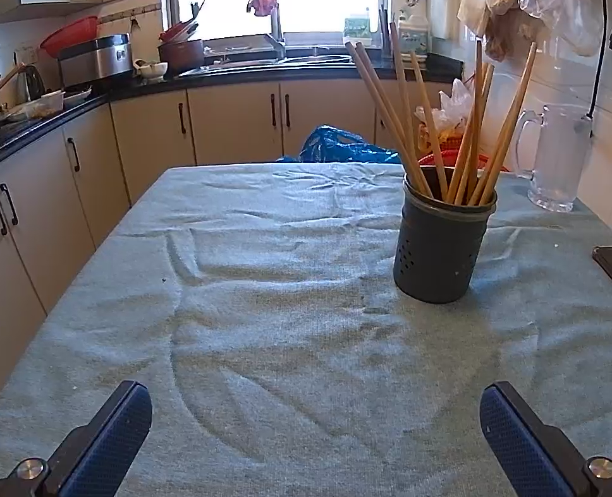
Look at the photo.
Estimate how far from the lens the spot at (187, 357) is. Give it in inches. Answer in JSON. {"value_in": 11.1}
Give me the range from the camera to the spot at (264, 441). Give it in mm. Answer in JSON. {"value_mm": 222}
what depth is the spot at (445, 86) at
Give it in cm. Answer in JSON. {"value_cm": 135.8}
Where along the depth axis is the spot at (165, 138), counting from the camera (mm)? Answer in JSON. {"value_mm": 1486}
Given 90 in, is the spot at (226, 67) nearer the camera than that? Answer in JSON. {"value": true}
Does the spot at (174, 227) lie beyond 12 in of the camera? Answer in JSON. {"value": true}
